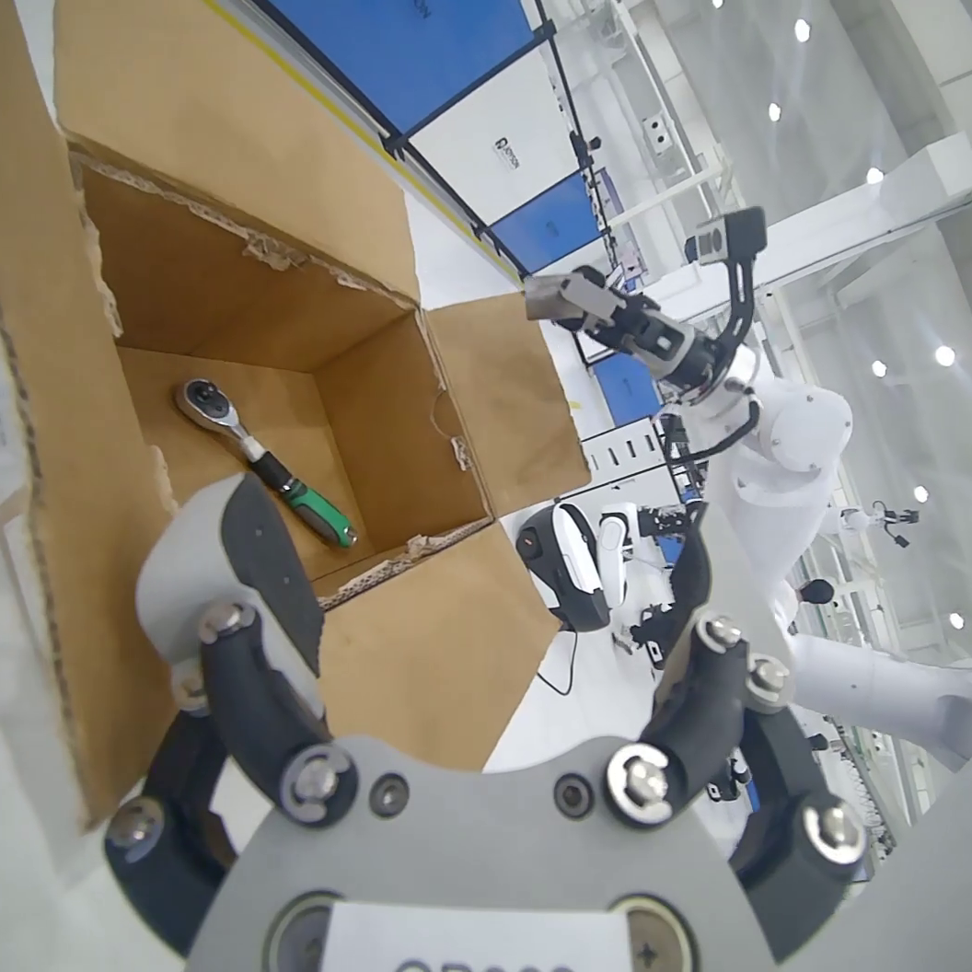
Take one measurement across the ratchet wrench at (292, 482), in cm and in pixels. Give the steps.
Real size ~ 20.6 cm
Edges: (182, 384), (356, 540)
Size in the image = sqrt((356 - 182)**2 + (540 - 384)**2) = 234 px
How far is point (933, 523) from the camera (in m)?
5.792
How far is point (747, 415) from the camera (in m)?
0.392
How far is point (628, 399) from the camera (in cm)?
721.1
